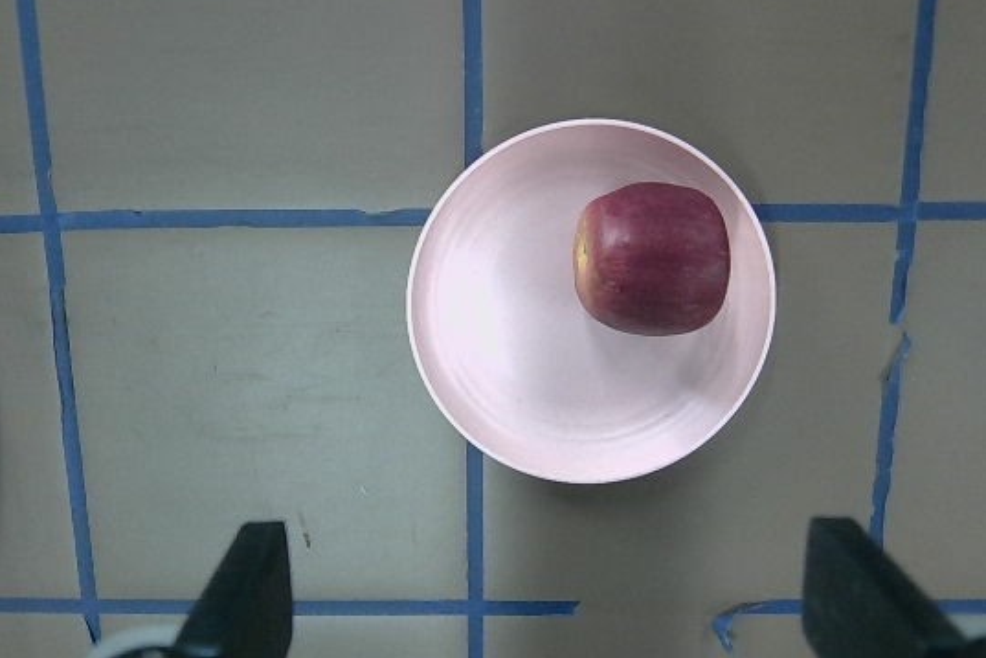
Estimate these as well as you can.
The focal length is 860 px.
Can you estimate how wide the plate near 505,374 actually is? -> approx. 19.6 centimeters
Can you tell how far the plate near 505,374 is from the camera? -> approx. 48.5 centimeters
